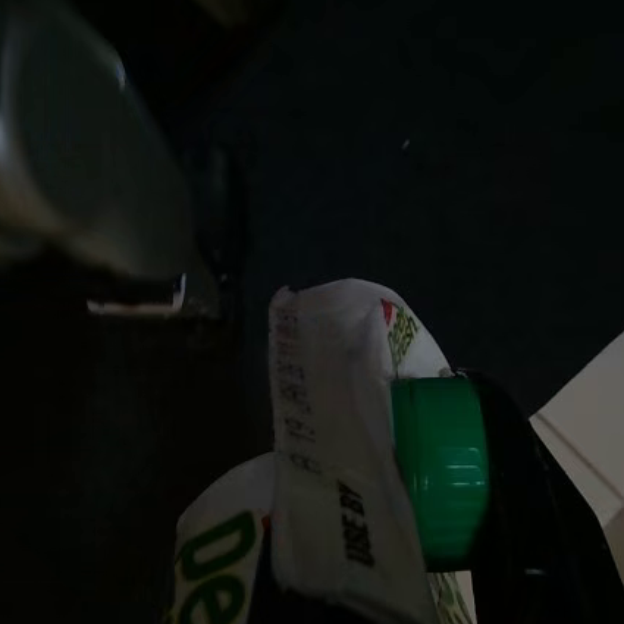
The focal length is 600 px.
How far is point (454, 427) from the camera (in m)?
0.073
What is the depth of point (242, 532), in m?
0.079
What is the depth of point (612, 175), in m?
0.596
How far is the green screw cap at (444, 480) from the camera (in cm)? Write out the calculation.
Actual size ≈ 2.3 cm
Opposite edges: (433, 379), (454, 569)
Size in the image = √((454 - 433)² + (569 - 379)²) = 191 px
Depth = focal length × actual size / size in the image = 600 × 2.3 / 191 = 7.2 cm
